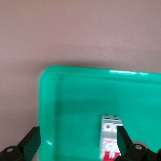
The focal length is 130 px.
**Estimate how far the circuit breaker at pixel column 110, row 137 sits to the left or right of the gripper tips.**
5.3 centimeters to the right

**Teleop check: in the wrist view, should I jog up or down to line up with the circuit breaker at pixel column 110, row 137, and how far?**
4.7 centimeters down

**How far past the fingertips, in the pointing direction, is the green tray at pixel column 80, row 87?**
~11.8 centimeters

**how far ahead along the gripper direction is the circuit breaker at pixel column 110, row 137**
~5.8 centimeters

